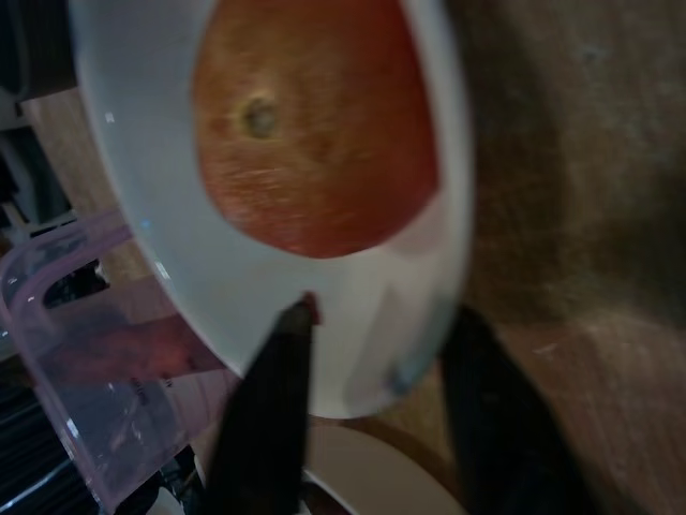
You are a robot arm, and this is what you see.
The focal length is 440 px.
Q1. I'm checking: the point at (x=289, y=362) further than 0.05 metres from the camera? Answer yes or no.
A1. Yes

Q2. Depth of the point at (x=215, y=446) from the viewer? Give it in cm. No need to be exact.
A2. 8 centimetres

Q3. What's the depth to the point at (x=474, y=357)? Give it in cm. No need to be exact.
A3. 8 centimetres

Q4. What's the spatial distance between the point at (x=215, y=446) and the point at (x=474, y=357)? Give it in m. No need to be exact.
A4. 0.05 metres

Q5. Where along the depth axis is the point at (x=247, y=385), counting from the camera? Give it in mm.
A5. 82 millimetres

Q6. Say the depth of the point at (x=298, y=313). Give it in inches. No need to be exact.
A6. 4 inches

